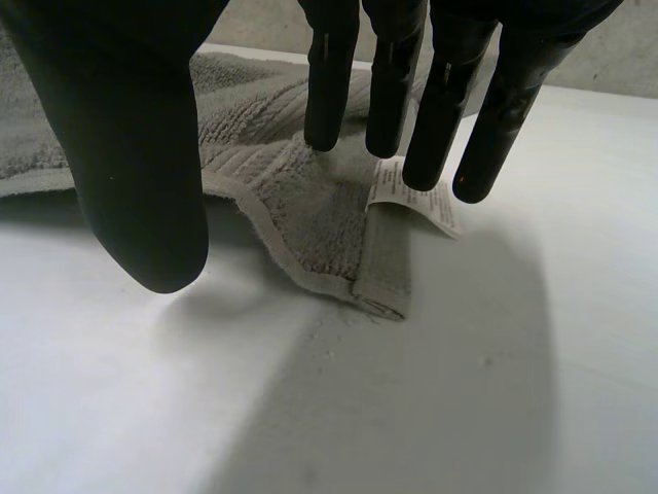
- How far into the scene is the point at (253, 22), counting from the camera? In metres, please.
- Approximately 0.652 metres.
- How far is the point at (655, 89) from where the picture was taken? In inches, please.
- Approximately 19.8 inches.
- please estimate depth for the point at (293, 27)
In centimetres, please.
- Approximately 63.2 centimetres.
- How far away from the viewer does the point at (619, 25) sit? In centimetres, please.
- Approximately 48.6 centimetres.
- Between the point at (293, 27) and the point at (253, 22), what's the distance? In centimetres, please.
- Approximately 7.2 centimetres.
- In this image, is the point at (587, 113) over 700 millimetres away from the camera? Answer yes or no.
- No.
